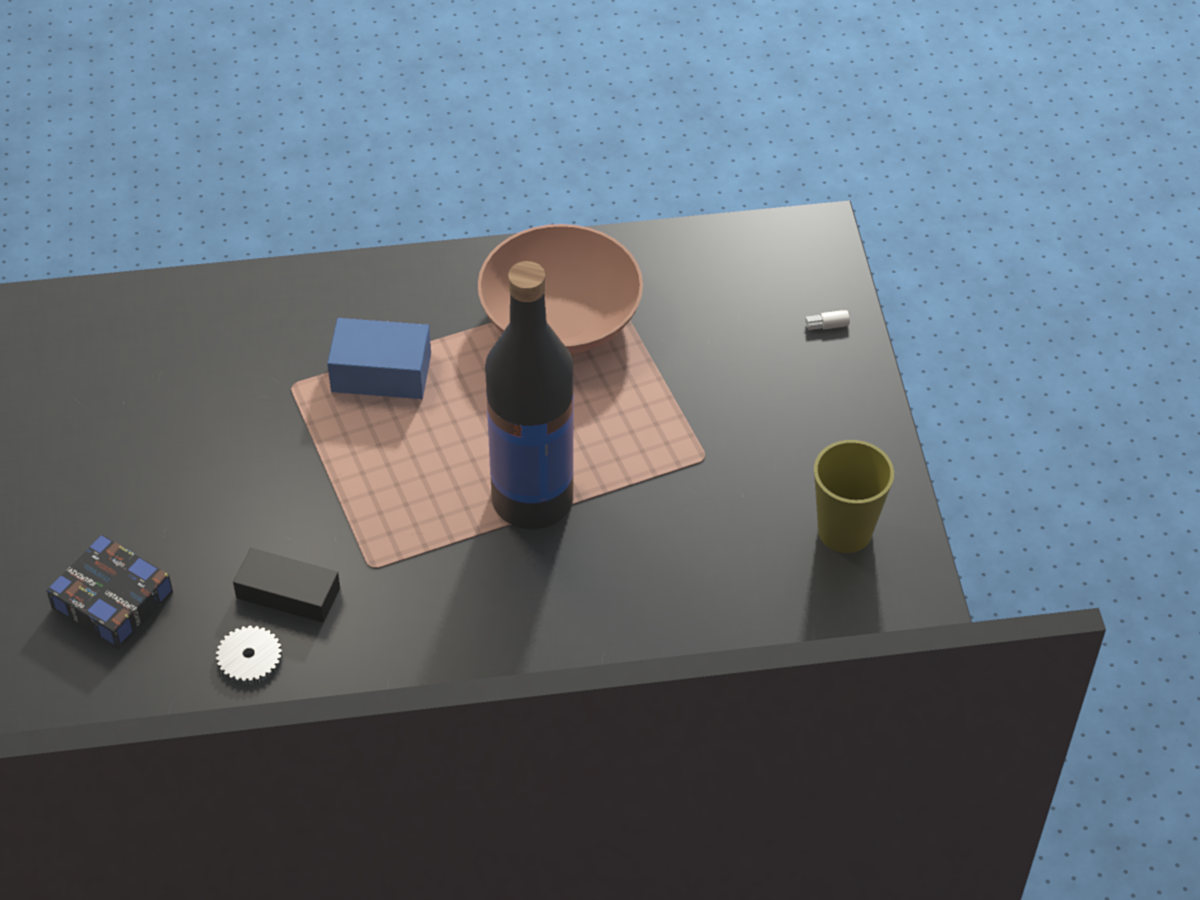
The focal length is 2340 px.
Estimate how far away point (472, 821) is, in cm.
181.0
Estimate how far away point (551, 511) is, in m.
2.123
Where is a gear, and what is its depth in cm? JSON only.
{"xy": [254, 665], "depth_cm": 203.4}
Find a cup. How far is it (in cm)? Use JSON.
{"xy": [850, 493], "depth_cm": 213.5}
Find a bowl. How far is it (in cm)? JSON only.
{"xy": [575, 282], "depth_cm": 231.8}
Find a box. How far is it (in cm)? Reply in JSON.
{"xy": [110, 591], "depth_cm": 205.7}
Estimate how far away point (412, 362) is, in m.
2.202
